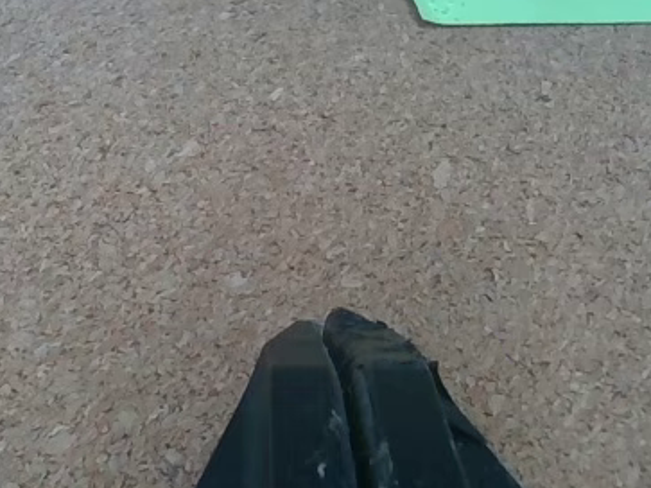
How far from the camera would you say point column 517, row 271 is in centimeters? 12.1 cm, roughly.
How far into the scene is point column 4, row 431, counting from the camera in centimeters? Approximately 9.5 cm.
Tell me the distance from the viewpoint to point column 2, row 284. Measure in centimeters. About 11.3 cm from the camera.
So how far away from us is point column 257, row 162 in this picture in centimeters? Estimated at 13.7 cm.
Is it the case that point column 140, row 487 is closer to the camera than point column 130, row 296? yes
